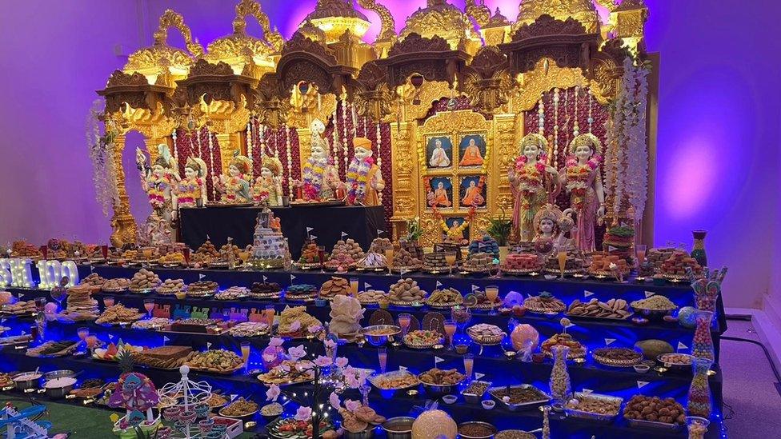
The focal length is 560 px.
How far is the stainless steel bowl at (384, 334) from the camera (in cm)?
412.1
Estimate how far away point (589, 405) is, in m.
3.168
